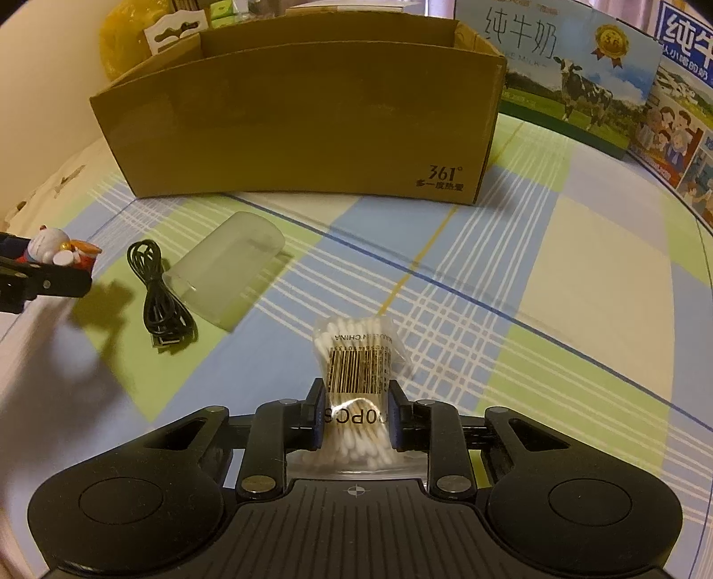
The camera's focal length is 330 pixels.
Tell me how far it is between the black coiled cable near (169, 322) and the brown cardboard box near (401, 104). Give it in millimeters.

197

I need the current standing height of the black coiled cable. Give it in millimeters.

17

